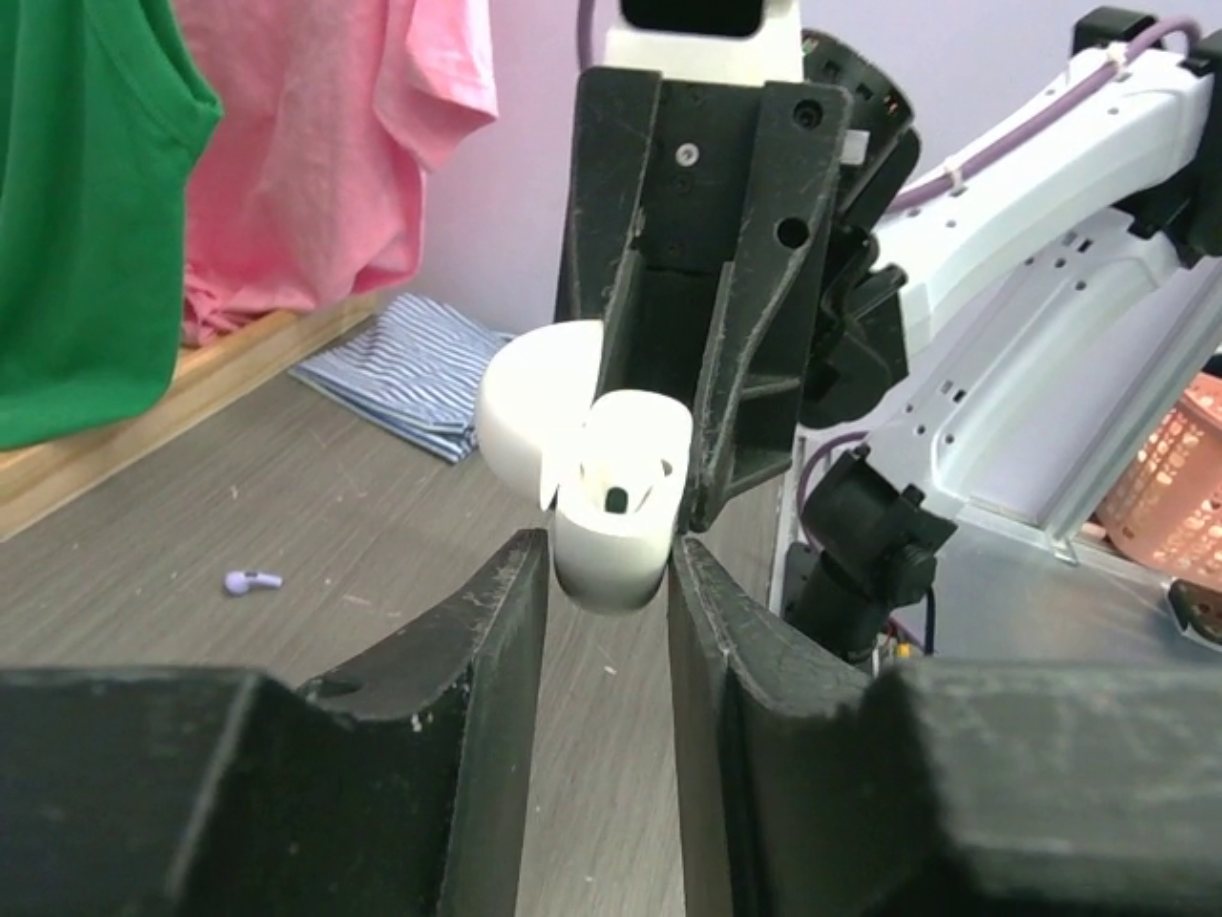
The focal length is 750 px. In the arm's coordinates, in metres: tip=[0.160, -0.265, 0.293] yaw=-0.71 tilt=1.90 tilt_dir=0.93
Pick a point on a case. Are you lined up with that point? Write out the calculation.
Case: at (615, 518)
Where the gripper would land if lowered vertically: (599, 546)
Error right in the picture: about -0.001 m
Error up in the picture: about -0.020 m (as if seen from straight overhead; perspective puts the point's pixel above the landing spot)
Picture right, in the arm's axes = (cos(yaw), sin(yaw)) = (cos(-0.71), sin(-0.71)) = (0.758, -0.652)
Picture up, in the arm's axes = (-sin(yaw), cos(yaw)) = (0.652, 0.758)
Move = error right * picture right + error up * picture up = -0.001 * (0.758, -0.652) + (-0.020) * (0.652, 0.758) = (-0.014, -0.015) m
New position = tip + move = (0.160, -0.265) + (-0.014, -0.015) = (0.146, -0.280) m
Length of the move = sqrt((-0.014)^2 + (-0.015)^2) = 0.021 m
Lined up (within 0.02 m)? 0.021 >= 0.02, so no
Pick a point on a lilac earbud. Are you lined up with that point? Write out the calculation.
Lilac earbud: at (251, 579)
Where the gripper would land if lowered vertically: (599, 546)
Error right in the picture: about -0.171 m
Error up in the picture: about 0.238 m (as if seen from straight overhead; perspective puts the point's pixel below the landing spot)
Picture right, in the arm's axes = (cos(yaw), sin(yaw)) = (cos(-0.71), sin(-0.71)) = (0.758, -0.652)
Picture up, in the arm's axes = (-sin(yaw), cos(yaw)) = (0.652, 0.758)
Move = error right * picture right + error up * picture up = -0.171 * (0.758, -0.652) + 0.238 * (0.652, 0.758) = (0.026, 0.292) m
New position = tip + move = (0.160, -0.265) + (0.026, 0.292) = (0.186, 0.027) m
Length of the move = sqrt(0.026^2 + 0.292^2) = 0.293 m
Lined up (within 0.02 m)? 0.293 >= 0.02, so no
